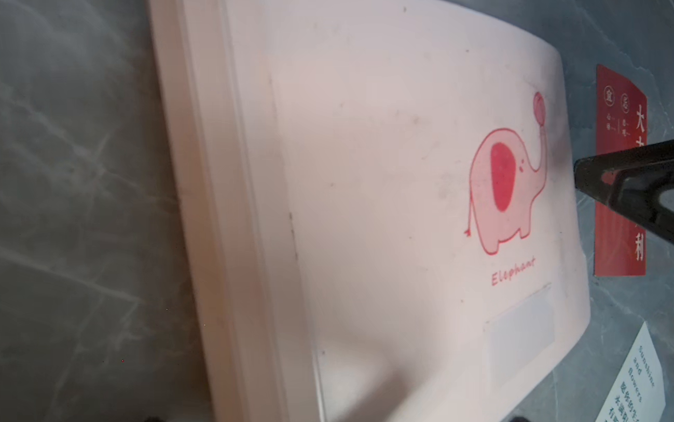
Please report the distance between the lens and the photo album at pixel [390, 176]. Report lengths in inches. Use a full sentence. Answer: From where the picture was taken, the photo album at pixel [390, 176] is about 4.1 in away.
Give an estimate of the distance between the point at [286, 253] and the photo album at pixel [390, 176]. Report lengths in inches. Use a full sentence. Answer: In the real scene, the point at [286, 253] and the photo album at pixel [390, 176] are separated by 1.6 in, point to point.
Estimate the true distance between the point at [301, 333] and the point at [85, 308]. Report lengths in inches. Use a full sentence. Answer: The vector from the point at [301, 333] to the point at [85, 308] has a length of 2.3 in.
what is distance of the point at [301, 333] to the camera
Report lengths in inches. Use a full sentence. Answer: The point at [301, 333] lies at roughly 3.4 in from the camera.
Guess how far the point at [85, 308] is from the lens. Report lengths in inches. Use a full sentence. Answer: The distance from the camera to the point at [85, 308] is 3.7 in.
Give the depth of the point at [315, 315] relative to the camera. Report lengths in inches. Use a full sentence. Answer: Seen from the camera, the point at [315, 315] lies at a depth of 3.5 in.
